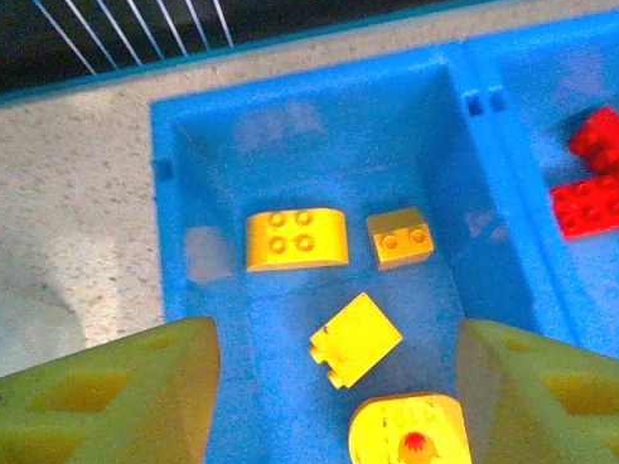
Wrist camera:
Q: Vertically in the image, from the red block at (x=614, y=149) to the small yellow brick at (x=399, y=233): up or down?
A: down
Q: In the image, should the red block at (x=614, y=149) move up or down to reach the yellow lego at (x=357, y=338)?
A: down
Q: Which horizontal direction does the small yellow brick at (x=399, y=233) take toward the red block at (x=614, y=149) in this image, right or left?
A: right
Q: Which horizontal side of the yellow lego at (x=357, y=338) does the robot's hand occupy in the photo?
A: left
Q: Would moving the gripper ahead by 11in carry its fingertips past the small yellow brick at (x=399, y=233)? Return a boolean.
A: True
